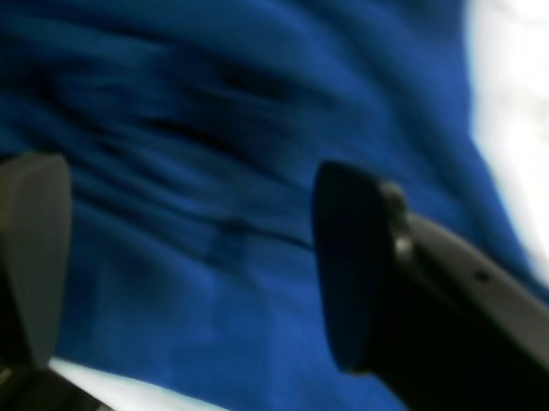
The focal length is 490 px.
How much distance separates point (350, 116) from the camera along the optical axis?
19.9 cm

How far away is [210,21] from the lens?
0.620 ft

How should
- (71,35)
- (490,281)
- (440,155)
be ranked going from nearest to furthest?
(490,281)
(71,35)
(440,155)

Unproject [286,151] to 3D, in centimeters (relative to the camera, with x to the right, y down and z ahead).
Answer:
(0.3, -2.0, 19.1)

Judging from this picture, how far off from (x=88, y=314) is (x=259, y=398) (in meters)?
0.08

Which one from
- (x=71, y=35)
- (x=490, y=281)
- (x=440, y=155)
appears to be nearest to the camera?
(x=490, y=281)

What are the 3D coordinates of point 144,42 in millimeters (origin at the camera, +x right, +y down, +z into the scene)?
(-51, -63, 188)

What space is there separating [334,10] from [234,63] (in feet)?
0.15

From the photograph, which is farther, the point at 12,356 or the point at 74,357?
the point at 74,357

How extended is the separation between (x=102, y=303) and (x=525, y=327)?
162mm

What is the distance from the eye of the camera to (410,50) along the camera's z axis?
213 millimetres

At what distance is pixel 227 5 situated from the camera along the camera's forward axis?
0.19 meters

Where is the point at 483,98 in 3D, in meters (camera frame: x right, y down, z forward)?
(0.082, -0.043, 0.220)

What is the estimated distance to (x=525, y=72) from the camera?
8.77 inches

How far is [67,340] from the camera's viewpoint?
187mm

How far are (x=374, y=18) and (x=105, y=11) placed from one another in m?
0.11

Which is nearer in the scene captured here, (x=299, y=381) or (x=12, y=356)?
(x=12, y=356)

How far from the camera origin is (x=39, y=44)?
0.17m

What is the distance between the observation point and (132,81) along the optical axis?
18.2cm

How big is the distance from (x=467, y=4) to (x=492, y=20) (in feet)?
0.04

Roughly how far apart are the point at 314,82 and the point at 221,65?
0.118 ft

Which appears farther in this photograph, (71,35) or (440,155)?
(440,155)

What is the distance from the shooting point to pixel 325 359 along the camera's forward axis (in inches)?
8.15
